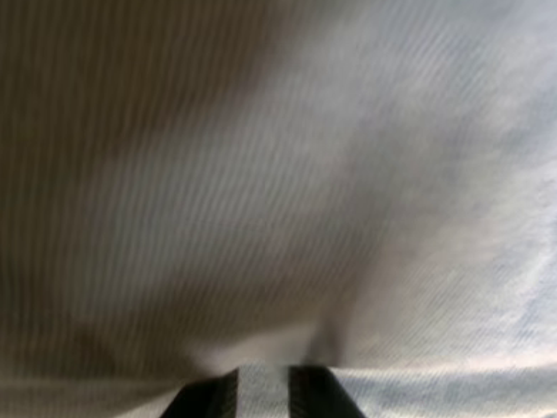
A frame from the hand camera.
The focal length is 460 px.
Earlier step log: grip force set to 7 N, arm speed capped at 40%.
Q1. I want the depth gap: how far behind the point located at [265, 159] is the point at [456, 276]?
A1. 2.9 centimetres

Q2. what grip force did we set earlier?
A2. The grip force was set to 7 N.

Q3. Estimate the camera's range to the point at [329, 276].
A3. 8.1 centimetres

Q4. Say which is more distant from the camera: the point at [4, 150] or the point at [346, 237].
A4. The point at [346, 237]

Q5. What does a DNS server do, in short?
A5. It translates domain names into IP addresses so computers can find each other.

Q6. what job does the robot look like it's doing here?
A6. It looks like it's handling a piece of cloth, though the exact goal isn't clear from this close up.

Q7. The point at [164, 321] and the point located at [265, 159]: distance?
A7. 3.6 centimetres

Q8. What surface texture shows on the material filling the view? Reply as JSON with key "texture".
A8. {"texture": "fine ribbed lines"}

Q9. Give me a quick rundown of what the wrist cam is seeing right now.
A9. It's a blurry close-up of pale greyish-beige fabric filling nearly the whole frame, darker on the left and brighter on the right. There's a fold or seam running across near the bottom. Two dark gripper fingertips poke in at the bottom edge.

